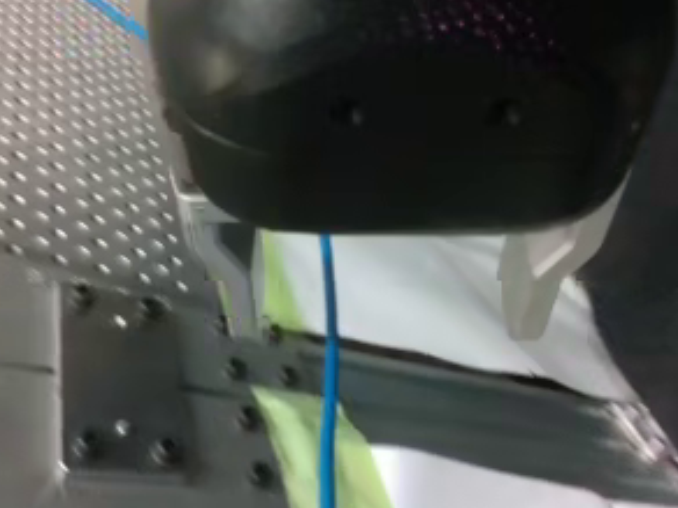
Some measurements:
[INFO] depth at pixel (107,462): 258 mm
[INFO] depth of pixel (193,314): 355 mm
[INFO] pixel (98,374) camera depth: 289 mm
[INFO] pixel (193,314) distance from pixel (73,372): 81 mm
